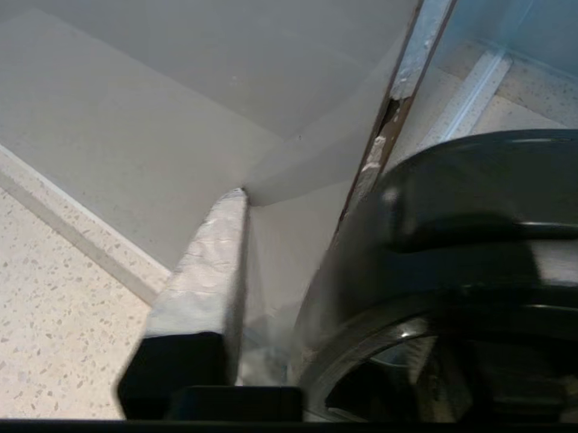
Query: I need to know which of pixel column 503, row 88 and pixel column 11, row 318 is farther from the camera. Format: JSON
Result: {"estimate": "pixel column 503, row 88"}
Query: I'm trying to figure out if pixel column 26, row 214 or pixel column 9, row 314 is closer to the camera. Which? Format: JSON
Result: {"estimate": "pixel column 9, row 314"}
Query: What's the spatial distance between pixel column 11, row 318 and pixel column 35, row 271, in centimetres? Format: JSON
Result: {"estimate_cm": 3.6}
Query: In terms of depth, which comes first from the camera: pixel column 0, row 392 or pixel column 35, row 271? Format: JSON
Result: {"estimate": "pixel column 0, row 392"}
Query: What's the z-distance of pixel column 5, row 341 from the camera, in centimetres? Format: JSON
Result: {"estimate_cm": 24.4}
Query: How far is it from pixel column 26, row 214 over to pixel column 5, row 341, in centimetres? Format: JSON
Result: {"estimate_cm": 10.3}
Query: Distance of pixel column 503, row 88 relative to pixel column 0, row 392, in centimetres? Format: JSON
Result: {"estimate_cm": 53.4}
